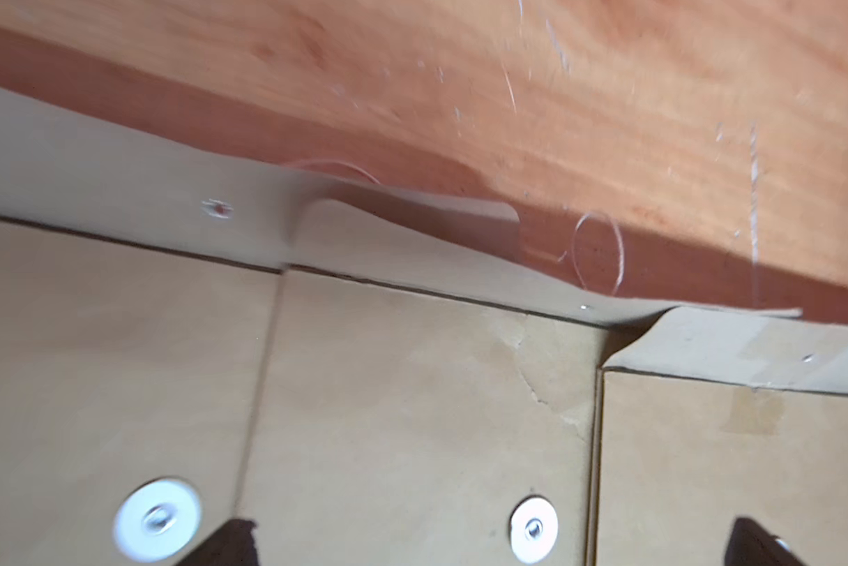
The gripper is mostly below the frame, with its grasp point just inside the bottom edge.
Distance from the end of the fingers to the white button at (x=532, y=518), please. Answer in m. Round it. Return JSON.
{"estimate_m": 0.13}

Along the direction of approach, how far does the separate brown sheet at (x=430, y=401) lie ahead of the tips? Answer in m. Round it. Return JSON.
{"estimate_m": 0.09}

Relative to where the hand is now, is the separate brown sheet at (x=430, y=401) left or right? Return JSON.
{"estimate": "left"}

